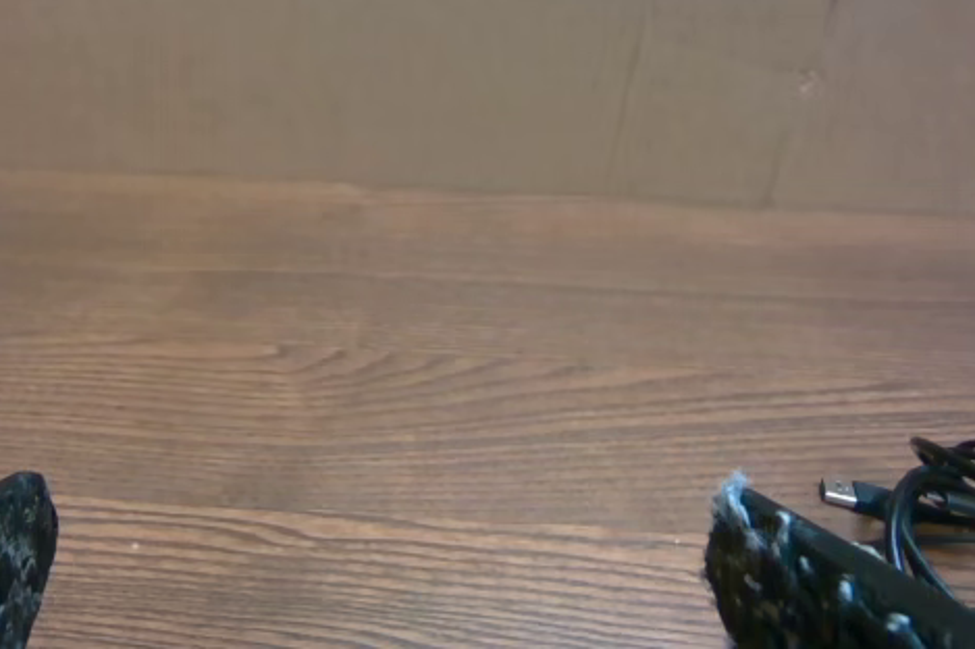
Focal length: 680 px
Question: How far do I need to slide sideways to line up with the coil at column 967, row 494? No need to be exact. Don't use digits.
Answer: Right: nine inches.

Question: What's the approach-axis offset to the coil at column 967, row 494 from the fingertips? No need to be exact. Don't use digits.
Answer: Five inches.

